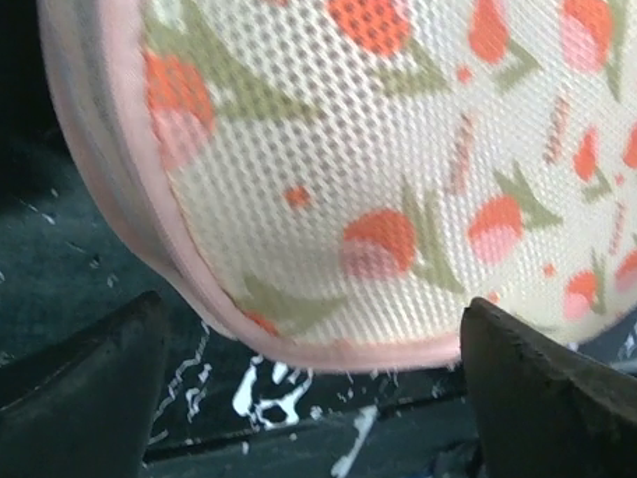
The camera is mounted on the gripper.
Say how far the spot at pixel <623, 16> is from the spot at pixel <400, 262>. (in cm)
It comes to 11.0 cm.
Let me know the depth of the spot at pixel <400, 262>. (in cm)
Approximately 16.3 cm.
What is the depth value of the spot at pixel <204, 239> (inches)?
About 5.1 in.
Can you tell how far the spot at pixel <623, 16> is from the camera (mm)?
Depth: 189 mm.
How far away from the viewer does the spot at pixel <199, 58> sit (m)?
Close to 0.117 m.
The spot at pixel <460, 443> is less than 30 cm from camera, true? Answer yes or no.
no
